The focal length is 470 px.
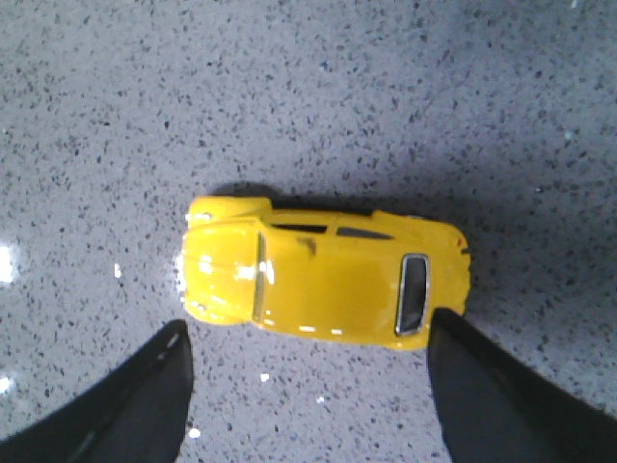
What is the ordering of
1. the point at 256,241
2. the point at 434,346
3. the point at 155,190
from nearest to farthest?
the point at 434,346
the point at 256,241
the point at 155,190

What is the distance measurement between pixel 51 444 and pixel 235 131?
138 millimetres

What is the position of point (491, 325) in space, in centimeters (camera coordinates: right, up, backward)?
(6.9, -3.9, -17.8)

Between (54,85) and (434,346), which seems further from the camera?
(54,85)

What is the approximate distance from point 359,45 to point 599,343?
0.452 feet

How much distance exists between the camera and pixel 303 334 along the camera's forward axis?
15.7 cm

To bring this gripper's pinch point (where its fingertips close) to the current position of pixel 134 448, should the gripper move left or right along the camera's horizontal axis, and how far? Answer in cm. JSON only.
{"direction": "left", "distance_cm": 3.1}

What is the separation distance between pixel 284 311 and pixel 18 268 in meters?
0.13

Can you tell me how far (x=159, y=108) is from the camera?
0.629 feet

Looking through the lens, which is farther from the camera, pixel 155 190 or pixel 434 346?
pixel 155 190

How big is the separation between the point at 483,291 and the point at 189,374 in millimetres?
116

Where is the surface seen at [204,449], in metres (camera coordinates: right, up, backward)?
(-0.043, -0.098, -0.204)

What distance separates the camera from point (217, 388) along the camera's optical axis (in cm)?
20.0

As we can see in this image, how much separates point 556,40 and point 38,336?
0.24 metres

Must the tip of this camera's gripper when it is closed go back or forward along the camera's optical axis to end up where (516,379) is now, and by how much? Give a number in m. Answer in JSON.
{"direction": "back", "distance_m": 0.036}

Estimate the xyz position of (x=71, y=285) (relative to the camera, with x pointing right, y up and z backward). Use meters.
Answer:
(-0.101, -0.028, -0.207)

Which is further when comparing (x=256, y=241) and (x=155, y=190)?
(x=155, y=190)

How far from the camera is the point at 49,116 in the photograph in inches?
7.90

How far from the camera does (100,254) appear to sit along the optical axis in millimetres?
203

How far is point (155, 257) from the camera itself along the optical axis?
0.20 meters

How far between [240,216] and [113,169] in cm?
6.6

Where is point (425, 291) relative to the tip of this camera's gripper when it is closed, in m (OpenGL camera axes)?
(0.036, 0.009, -0.038)

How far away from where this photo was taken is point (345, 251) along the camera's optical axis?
152mm

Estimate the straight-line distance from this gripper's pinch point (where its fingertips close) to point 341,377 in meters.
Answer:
0.08

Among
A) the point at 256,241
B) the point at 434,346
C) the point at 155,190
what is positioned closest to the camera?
the point at 434,346

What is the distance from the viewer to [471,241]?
176 mm

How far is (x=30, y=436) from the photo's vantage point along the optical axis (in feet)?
0.23
